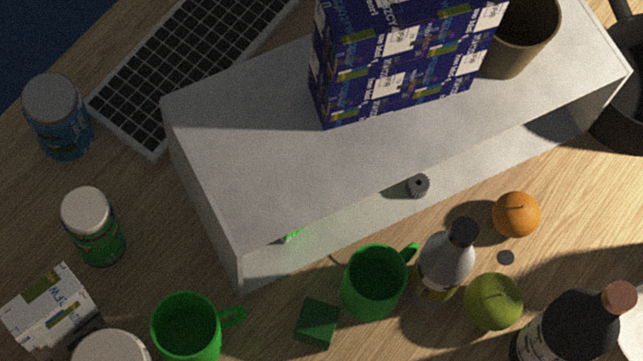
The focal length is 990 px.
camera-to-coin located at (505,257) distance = 1.28 m
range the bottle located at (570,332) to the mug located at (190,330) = 0.46 m
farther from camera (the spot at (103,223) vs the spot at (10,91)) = The spot at (10,91)
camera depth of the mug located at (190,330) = 1.22 m
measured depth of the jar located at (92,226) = 1.11 m
